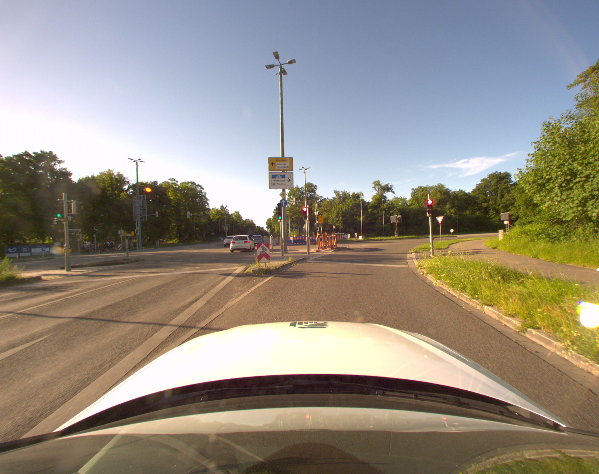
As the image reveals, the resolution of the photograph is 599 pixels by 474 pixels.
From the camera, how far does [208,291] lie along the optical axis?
636 cm

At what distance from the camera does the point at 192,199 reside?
237 feet

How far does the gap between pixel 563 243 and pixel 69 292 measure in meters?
18.4

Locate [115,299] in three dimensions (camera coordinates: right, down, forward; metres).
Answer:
(-4.44, 1.48, 5.72)

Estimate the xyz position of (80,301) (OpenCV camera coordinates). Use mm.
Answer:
(-5149, 1492, 5591)

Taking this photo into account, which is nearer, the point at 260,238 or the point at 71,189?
the point at 260,238

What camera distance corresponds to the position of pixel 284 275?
8.30 m

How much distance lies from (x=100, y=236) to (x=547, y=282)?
58.4 m

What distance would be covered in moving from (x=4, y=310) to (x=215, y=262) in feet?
25.8

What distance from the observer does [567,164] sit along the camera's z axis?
9099 millimetres

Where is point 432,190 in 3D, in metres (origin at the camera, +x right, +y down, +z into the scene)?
(45.22, -15.42, 76.59)

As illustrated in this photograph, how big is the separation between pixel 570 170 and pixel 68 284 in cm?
1806

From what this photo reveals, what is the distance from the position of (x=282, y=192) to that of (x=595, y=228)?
650 inches

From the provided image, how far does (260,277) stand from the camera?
797cm

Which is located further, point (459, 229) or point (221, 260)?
point (459, 229)

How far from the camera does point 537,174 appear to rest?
10.2 m

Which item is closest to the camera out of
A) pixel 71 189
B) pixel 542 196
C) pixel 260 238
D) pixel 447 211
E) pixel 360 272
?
pixel 360 272

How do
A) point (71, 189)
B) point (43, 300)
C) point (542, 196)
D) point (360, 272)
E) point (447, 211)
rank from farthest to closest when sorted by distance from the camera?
point (447, 211) → point (71, 189) → point (542, 196) → point (360, 272) → point (43, 300)

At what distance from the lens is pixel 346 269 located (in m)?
9.43

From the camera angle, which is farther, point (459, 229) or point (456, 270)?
point (459, 229)

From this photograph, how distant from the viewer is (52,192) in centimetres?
4070

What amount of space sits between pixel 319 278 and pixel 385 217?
6368cm

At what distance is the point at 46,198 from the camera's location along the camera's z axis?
40677 millimetres
